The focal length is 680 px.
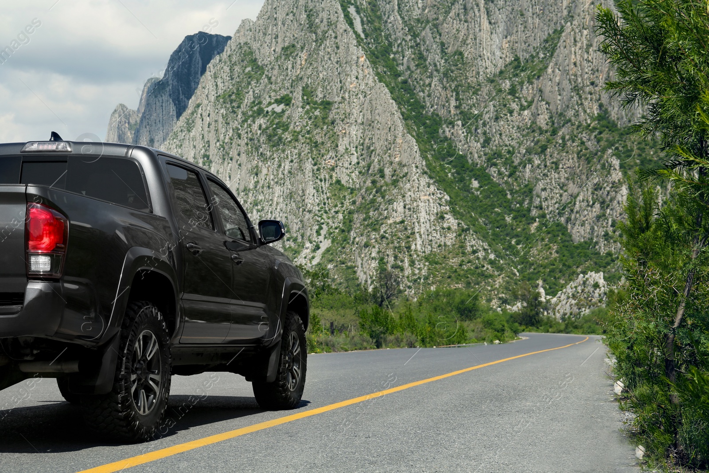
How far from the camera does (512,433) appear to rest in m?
5.86

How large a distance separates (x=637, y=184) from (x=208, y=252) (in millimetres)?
5759

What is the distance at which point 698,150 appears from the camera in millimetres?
4914

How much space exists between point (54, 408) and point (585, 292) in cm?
7747

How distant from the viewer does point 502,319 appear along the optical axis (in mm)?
65125

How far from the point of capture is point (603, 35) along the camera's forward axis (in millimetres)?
5258

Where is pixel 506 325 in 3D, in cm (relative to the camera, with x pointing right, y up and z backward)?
(1376, -801, -6162)

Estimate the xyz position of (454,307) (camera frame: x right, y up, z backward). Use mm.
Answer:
(9409, -6718, -64188)

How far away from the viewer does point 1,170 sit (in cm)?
549

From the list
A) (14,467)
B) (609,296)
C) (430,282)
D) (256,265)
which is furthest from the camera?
(430,282)

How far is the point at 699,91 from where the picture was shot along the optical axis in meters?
4.02

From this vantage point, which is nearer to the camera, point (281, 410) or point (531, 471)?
point (531, 471)

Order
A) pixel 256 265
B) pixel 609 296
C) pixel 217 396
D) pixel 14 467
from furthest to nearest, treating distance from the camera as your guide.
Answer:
pixel 609 296
pixel 217 396
pixel 256 265
pixel 14 467

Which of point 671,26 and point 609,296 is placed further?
point 609,296

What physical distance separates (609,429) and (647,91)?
323 cm

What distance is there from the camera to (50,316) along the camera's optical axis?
387 cm

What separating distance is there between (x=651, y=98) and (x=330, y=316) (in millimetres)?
32130

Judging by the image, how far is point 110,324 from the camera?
4.31m

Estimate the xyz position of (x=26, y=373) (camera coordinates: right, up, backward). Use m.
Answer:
(-1.98, -0.82, -4.11)

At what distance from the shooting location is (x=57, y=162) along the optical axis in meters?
5.52

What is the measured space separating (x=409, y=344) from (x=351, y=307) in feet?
38.1

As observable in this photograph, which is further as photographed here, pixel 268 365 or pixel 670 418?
pixel 268 365

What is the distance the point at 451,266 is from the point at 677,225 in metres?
73.1
